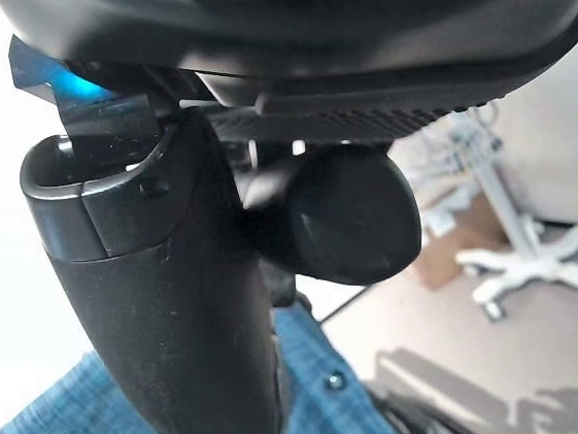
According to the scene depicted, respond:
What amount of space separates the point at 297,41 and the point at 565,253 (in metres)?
1.365

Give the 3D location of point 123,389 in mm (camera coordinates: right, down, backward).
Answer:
(-39, 40, -70)

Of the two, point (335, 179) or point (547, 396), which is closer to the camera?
point (335, 179)

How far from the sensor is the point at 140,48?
48 millimetres

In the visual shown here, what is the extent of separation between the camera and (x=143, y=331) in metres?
0.062

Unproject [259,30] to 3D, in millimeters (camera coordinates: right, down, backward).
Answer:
(-4, -27, -47)

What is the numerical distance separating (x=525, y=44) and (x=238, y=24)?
0.045m

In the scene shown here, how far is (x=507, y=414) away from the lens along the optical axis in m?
0.755

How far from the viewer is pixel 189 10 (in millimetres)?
43

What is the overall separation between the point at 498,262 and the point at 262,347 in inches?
53.19

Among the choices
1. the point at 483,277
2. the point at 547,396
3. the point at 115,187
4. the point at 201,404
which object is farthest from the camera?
the point at 483,277

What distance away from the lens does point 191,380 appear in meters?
0.069

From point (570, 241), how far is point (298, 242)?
136.2 centimetres

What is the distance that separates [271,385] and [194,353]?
0.082 ft

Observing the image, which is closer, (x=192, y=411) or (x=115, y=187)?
(x=115, y=187)

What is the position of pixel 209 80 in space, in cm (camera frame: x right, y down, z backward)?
(-1.4, -2.4, -5.6)

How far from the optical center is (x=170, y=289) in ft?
0.198

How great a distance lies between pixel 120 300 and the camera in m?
0.059

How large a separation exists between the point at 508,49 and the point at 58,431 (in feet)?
0.826

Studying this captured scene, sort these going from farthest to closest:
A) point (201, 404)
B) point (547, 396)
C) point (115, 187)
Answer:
point (547, 396) → point (201, 404) → point (115, 187)

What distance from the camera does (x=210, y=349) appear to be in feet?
0.222

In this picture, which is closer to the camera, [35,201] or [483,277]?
[35,201]

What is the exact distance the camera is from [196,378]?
6.9 cm
